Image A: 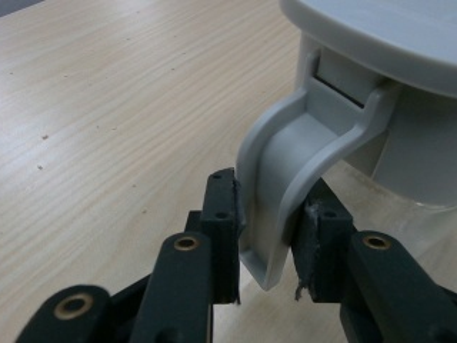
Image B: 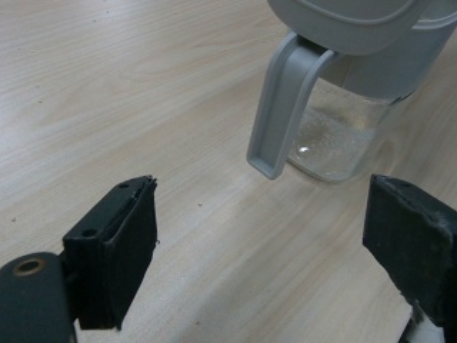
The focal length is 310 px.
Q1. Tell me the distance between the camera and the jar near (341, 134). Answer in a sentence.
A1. The jar near (341, 134) is at a depth of 0.17 meters.

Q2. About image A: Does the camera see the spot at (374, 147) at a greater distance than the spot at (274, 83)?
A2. No

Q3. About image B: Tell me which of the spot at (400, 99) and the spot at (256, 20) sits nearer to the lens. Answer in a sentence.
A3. Between the spot at (400, 99) and the spot at (256, 20), the one that comes first in depth is the spot at (400, 99).

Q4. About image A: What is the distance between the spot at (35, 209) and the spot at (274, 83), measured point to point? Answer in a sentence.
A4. Measured point to point, the spot at (35, 209) and the spot at (274, 83) are 0.18 meters apart.

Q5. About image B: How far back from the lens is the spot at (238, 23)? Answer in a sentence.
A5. The spot at (238, 23) sits 0.34 meters from the camera.

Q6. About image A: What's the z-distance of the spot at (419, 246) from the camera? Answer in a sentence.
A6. Relative to the camera, the spot at (419, 246) sits at a depth of 0.15 meters.

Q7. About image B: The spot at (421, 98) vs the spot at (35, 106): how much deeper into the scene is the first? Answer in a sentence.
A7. Depth-wise, the spot at (421, 98) exceeds the spot at (35, 106) by 0.05 meters.

